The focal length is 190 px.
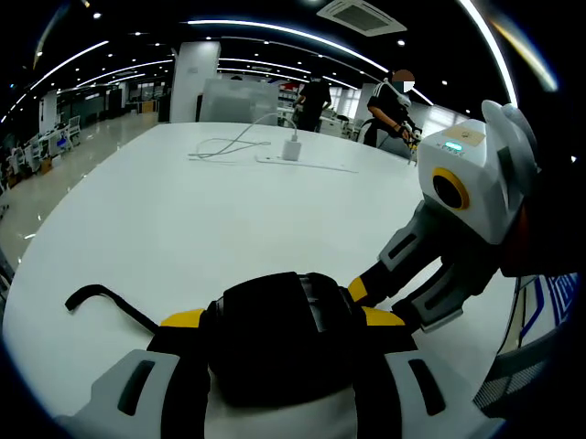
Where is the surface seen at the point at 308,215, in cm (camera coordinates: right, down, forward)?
(3.0, -1.1, 29.3)

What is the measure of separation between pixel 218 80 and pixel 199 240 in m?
1.040

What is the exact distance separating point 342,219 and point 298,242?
10.5 cm

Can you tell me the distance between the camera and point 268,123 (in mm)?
1004

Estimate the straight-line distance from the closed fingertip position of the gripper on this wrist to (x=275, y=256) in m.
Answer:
0.099

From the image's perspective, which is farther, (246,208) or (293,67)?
(293,67)

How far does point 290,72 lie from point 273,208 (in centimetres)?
653.1

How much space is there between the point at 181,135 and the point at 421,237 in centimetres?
73.4

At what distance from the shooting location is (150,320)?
101 mm

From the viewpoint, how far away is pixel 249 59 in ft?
14.140

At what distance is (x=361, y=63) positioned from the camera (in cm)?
345.0

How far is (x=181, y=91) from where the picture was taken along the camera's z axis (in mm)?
3019

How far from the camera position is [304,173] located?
1.431ft

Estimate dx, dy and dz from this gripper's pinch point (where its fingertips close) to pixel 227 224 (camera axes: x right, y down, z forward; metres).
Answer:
(-0.080, -0.056, 0.122)

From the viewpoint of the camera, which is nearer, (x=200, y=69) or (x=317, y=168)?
(x=317, y=168)

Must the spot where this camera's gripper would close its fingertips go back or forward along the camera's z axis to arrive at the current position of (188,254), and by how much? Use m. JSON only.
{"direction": "forward", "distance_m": 0.069}

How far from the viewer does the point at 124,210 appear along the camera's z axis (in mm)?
211

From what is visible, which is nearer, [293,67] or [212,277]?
[212,277]

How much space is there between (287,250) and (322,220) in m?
0.091

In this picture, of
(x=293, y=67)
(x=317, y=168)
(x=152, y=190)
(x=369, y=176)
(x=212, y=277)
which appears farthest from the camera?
(x=293, y=67)

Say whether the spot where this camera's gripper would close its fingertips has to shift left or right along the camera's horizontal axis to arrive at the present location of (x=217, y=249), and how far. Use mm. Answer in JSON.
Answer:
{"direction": "left", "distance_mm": 81}

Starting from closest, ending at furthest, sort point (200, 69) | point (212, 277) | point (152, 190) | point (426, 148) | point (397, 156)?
point (426, 148)
point (212, 277)
point (152, 190)
point (397, 156)
point (200, 69)

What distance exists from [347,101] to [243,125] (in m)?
5.736

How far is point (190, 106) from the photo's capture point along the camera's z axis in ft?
10.978

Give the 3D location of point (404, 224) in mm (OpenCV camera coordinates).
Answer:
(232, 3, 339)

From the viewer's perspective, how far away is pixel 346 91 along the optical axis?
16.092 feet

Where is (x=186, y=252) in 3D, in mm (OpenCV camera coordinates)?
(-109, 32, 186)
